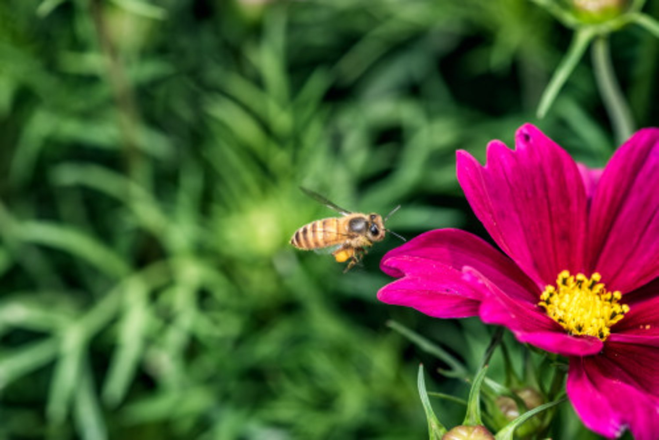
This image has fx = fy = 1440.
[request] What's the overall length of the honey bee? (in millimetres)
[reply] 16 millimeters.
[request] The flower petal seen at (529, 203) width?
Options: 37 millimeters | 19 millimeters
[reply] 19 millimeters
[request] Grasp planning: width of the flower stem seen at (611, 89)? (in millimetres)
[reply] 3 millimeters.
